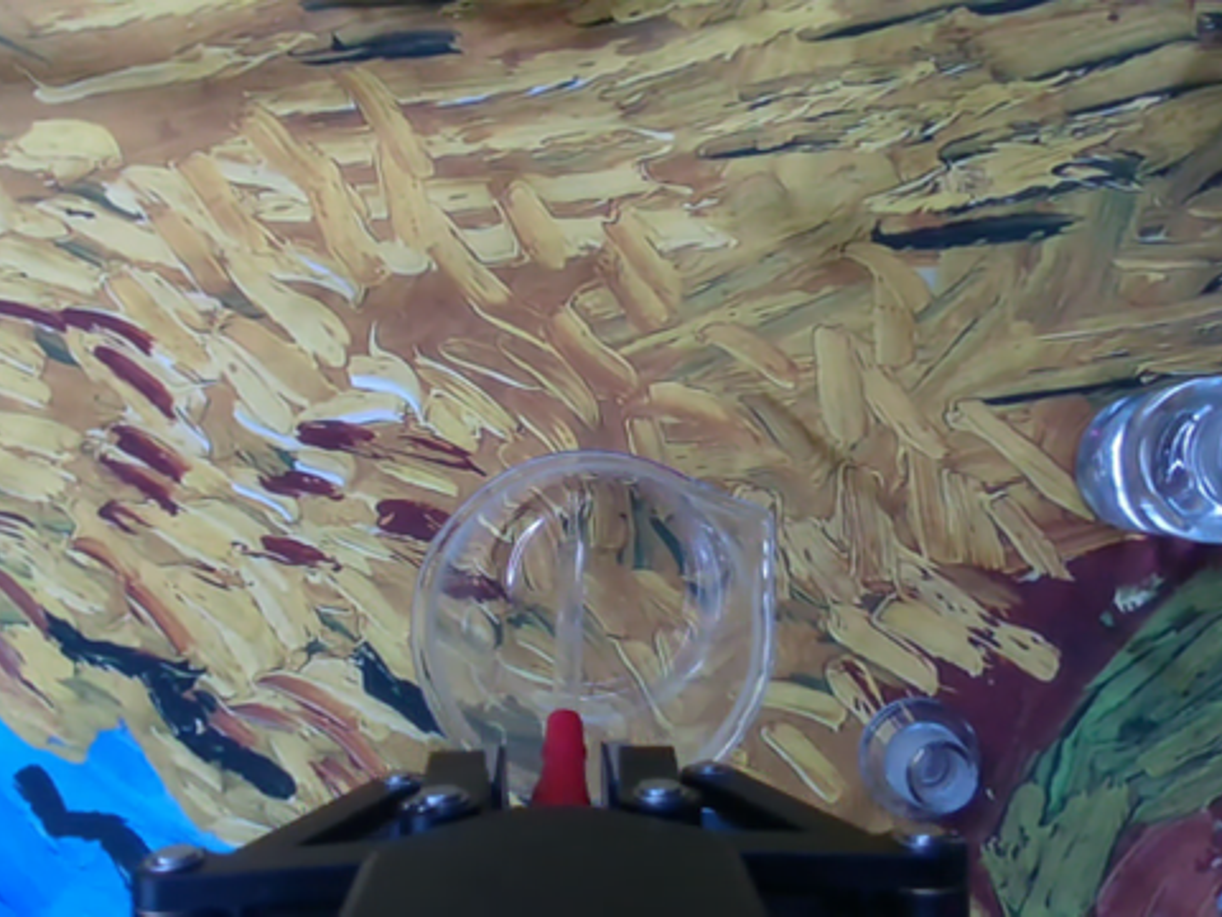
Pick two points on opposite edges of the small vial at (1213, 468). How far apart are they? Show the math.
True size ~ 4.5 cm
Opposite edges: (1213, 378), (1213, 541)
Apparent size = 541 - 378 = 163 px
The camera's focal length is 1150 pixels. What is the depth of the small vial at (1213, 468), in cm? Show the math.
Distance from the camera = focal length * true size / apparent size = 1150 * 4.5 / 163 = 31.7 cm
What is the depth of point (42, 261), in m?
0.381
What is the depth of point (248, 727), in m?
0.376
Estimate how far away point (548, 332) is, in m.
0.377
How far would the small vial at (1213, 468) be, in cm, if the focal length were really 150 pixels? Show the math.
Distance from the camera = focal length * true size / apparent size = 150 * 4.5 / 163 = 4.1 cm
